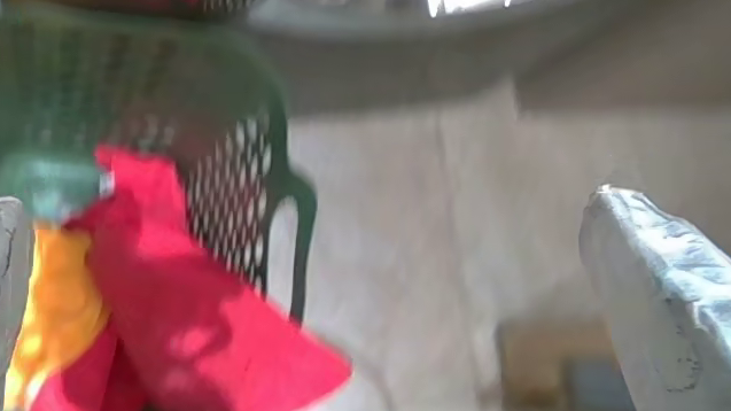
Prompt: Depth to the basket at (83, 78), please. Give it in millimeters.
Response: 611 mm

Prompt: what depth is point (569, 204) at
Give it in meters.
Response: 1.054 m

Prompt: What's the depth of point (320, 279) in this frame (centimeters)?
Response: 89.6 cm

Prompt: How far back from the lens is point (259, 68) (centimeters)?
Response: 59.8 cm

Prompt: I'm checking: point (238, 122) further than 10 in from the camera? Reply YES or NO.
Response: YES

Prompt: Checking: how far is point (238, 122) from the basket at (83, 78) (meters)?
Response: 0.139 m

